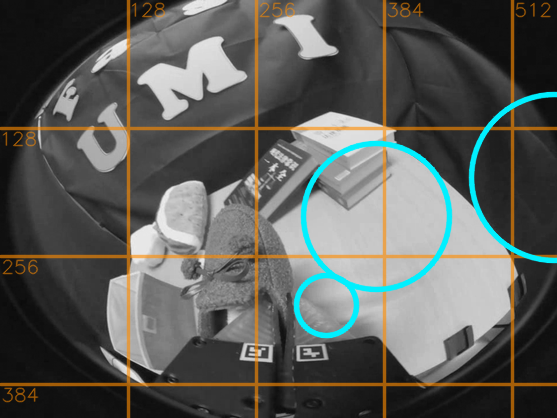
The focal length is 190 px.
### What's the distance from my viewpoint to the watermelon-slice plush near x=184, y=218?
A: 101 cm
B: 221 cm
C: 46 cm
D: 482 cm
C

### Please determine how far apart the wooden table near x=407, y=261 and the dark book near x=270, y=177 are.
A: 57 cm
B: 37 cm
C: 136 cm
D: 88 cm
B

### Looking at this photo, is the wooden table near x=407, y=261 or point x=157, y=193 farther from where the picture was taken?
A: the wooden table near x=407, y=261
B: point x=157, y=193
B

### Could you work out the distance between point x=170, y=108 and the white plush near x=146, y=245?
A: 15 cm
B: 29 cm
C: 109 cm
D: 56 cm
D

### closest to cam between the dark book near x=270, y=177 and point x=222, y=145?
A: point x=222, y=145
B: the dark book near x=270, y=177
B

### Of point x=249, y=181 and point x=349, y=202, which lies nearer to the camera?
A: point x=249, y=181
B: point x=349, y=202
B

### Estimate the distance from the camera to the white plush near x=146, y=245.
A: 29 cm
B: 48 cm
B

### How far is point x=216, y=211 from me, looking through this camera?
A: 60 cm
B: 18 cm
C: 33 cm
A

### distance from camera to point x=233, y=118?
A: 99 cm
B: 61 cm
B

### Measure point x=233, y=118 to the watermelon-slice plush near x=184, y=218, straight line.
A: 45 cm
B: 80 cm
A

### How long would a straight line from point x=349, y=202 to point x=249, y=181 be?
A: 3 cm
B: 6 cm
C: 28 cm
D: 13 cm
C

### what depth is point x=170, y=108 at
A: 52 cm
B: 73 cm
A

